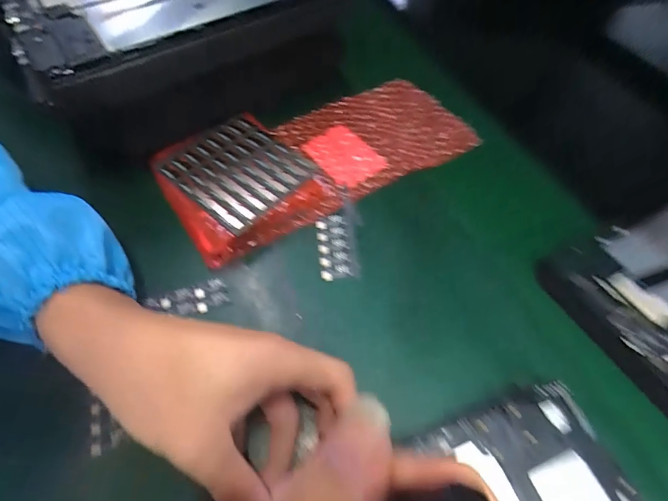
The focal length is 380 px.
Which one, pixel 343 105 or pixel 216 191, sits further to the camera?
pixel 343 105

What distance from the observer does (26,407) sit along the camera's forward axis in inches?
9.91

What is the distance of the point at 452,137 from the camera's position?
15.34 inches

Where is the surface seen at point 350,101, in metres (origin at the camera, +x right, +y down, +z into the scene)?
(0.017, -0.163, 0.413)

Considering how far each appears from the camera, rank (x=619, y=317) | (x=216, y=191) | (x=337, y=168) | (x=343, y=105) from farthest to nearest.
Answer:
(x=343, y=105), (x=337, y=168), (x=216, y=191), (x=619, y=317)

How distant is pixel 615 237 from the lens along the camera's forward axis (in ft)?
0.98

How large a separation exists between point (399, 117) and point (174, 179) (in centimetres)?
24.1

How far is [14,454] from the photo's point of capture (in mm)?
236

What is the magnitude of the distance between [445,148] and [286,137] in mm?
163

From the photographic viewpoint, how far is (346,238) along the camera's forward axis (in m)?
0.32

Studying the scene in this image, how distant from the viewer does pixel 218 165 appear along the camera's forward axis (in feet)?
1.11

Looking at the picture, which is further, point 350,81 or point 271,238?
point 350,81

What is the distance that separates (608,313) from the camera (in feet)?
0.87

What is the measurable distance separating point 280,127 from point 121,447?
307 millimetres

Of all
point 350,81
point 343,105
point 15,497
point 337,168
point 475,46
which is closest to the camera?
point 15,497

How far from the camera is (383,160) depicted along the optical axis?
0.36 m

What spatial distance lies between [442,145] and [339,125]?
10.8 cm

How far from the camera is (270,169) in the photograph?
331 millimetres

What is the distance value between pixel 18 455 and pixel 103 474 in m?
0.06

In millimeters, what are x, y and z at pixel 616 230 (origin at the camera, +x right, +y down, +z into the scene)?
(223, -16, 298)

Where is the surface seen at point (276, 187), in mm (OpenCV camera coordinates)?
(-49, -53, 321)

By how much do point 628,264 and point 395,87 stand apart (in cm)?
29.5

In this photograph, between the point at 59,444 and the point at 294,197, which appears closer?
the point at 59,444
